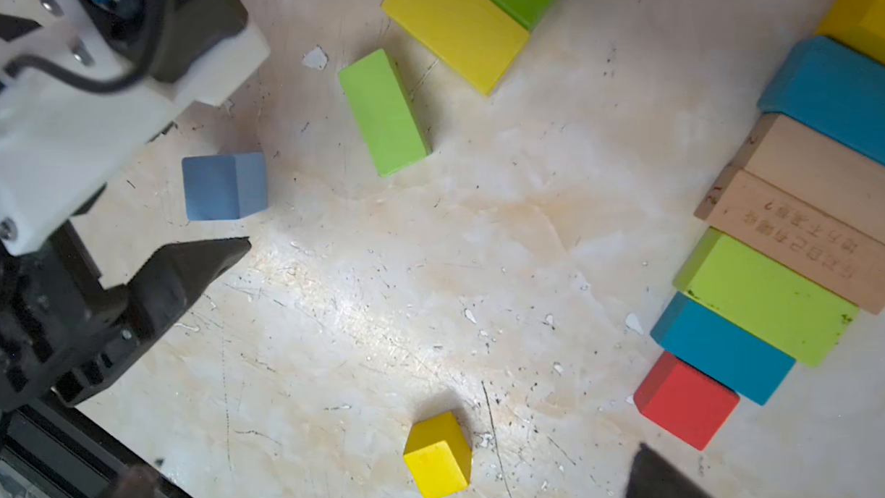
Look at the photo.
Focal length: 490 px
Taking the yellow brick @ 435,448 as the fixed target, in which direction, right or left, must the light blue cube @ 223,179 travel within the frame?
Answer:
Right
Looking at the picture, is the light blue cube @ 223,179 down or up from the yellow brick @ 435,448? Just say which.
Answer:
Up
